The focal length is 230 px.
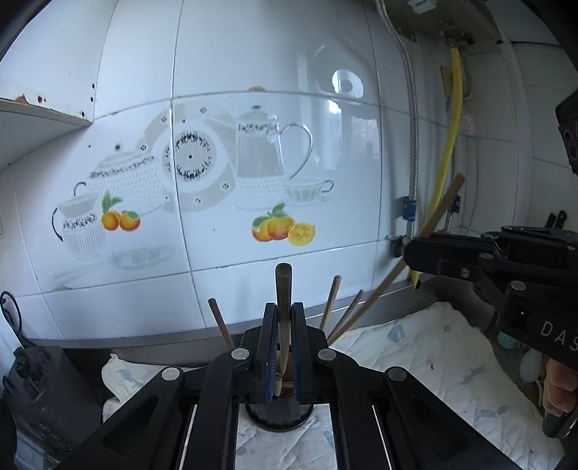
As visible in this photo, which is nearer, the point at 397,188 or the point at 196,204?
the point at 196,204

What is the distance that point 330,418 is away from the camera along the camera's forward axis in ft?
0.904

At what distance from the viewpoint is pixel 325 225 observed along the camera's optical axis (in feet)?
1.206

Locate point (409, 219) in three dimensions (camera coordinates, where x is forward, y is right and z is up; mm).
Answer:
(382, 222, 30)

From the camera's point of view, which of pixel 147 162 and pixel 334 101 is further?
pixel 334 101

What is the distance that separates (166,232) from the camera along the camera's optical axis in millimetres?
289

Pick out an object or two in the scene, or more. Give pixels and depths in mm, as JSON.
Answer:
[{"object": "black holder", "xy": [278, 415], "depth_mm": 250}, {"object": "white tiled wall", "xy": [271, 84], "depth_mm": 275}, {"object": "quilted cloth", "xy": [427, 359], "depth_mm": 357}]

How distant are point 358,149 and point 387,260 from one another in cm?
22.9

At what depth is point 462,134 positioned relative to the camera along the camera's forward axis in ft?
1.390

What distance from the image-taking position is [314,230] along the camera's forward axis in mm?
364

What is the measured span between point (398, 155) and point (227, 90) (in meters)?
0.312

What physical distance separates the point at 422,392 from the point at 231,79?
0.357 meters

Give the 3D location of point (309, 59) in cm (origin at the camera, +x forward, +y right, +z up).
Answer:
(27.7, 3.2, 27.4)

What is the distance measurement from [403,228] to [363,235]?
0.338 ft

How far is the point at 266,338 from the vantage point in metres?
0.088

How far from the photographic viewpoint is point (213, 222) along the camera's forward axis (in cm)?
30.8

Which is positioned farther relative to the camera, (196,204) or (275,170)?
(275,170)

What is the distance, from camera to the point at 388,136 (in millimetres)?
358
